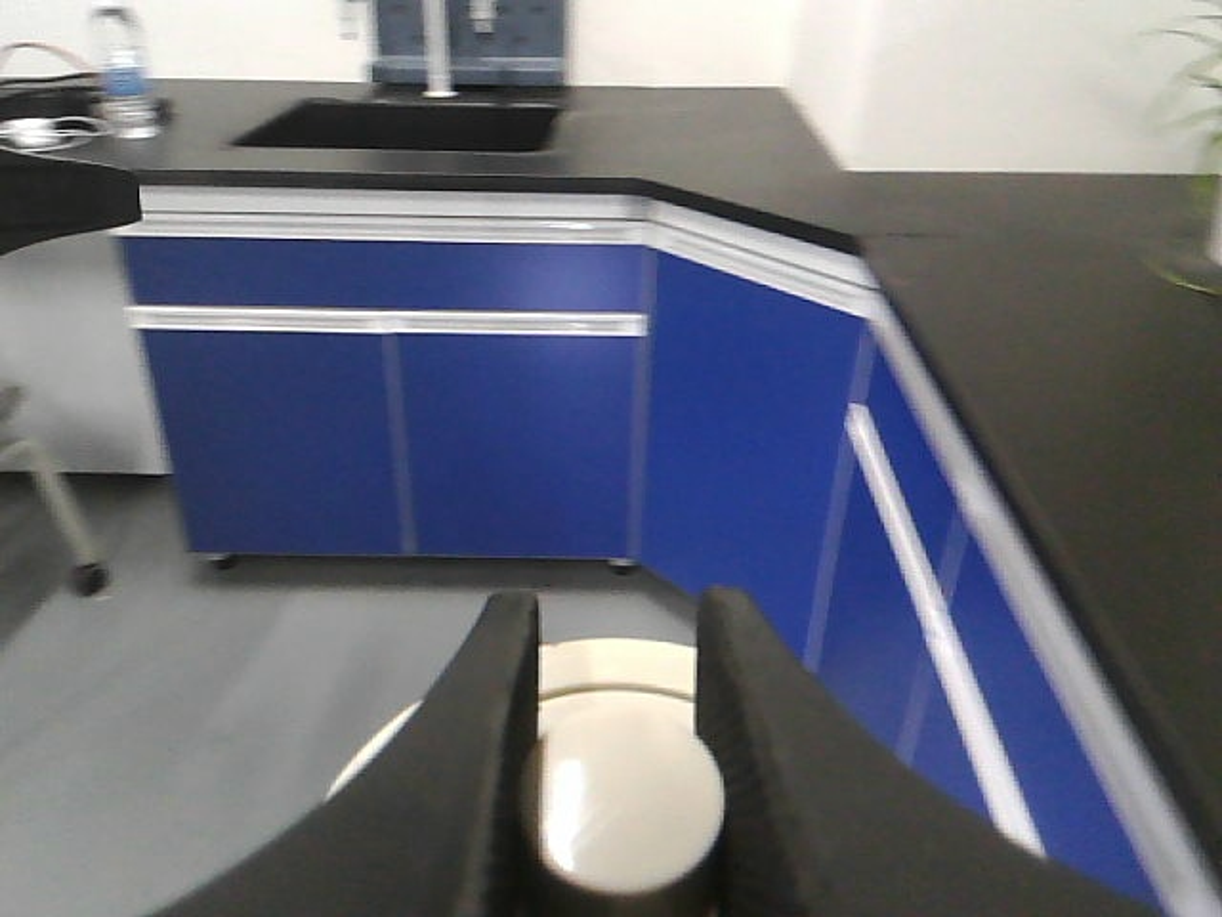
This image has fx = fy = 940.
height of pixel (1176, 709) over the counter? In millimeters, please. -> 0 mm
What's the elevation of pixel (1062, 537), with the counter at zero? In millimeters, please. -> 0 mm
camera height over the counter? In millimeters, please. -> 341 mm
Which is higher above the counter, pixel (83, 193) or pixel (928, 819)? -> pixel (928, 819)
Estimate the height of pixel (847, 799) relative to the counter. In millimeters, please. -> 280 mm
